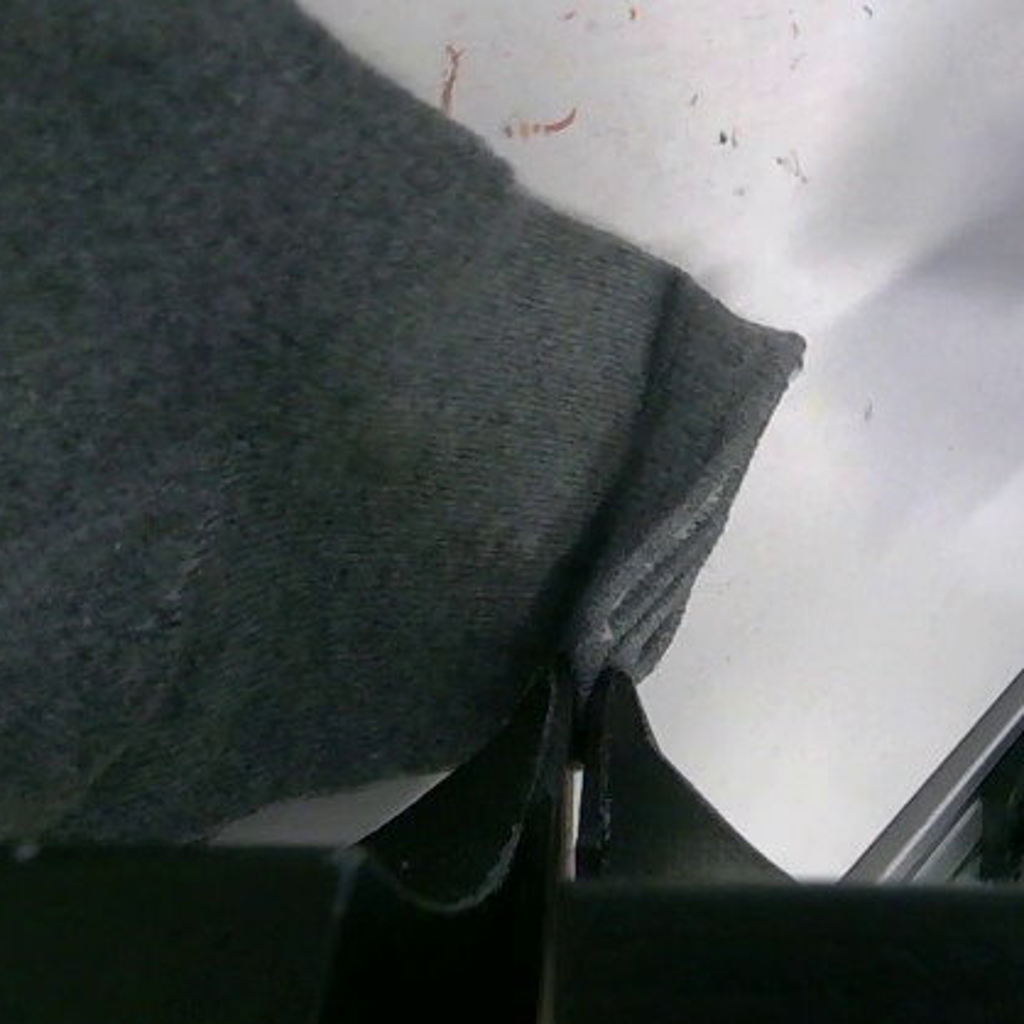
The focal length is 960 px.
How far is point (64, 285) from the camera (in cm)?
9.4
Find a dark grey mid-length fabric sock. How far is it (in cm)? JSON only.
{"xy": [265, 432], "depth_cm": 11.1}
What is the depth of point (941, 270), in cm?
22.3
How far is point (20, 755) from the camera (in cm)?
9.7
